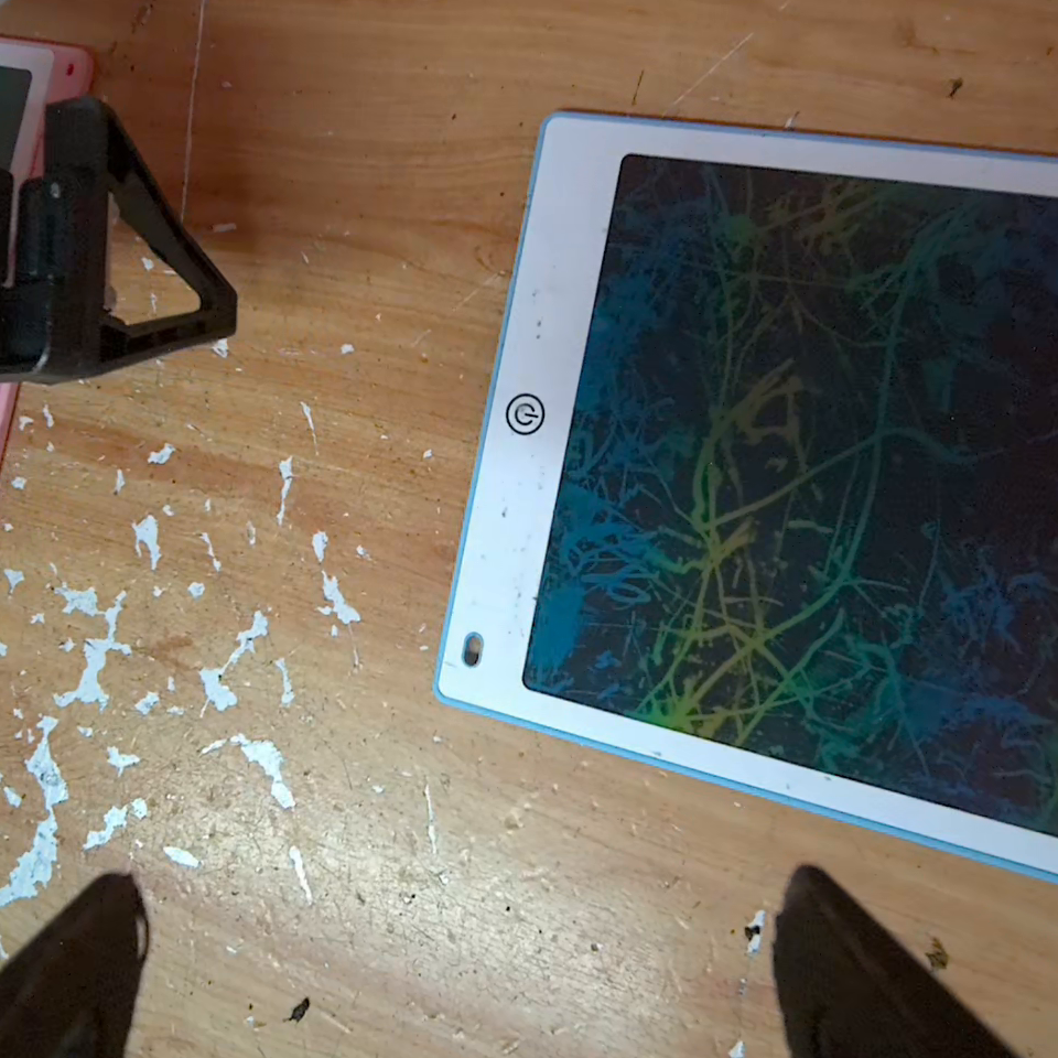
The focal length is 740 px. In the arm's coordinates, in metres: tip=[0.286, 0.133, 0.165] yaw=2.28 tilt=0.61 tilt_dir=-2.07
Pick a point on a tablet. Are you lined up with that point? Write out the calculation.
Tablet: pixel (1007, 489)
Spot straight below the gripper: (577, 713)
Gap right in the image ≈ 0.123 m
Gap up in the image ≈ 0.064 m
Image right, in the arm's axes = (cos(yaw), sin(yaw)) = (cos(2.28), sin(2.28)) = (-0.651, 0.759)
Image up, in the arm's axes = (-sin(yaw), cos(yaw)) = (-0.759, -0.651)
Move = gap right × image right + gap up × image up = 0.123 × (-0.651, 0.759) + 0.064 × (-0.759, -0.651) = (-0.129, 0.052) m
Goal = tip + move = (0.286, 0.133) + (-0.129, 0.052) = (0.157, 0.185) m
Distance to move = √((-0.129)² + 0.052²) = 0.139 m
Lined up (within 0.02 m)? 0.139 ≥ 0.02, so no
